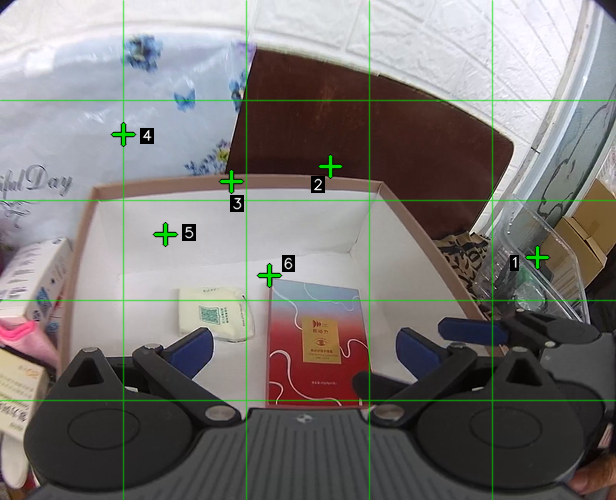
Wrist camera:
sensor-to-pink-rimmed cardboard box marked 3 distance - 244 millimetres
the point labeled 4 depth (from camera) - 186 millimetres
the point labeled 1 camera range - 388 millimetres
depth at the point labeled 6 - 325 millimetres
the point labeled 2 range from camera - 298 millimetres
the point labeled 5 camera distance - 256 millimetres
